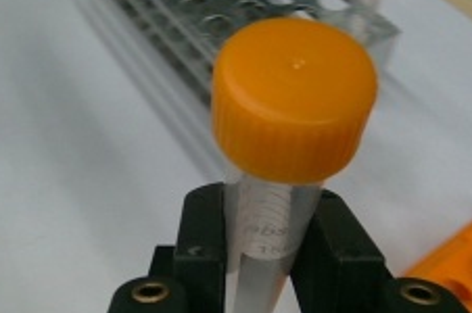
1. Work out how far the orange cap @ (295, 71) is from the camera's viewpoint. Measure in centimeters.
Approximately 5.4 cm.
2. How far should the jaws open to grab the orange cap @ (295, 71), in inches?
Around 0.7 in, I'd say.
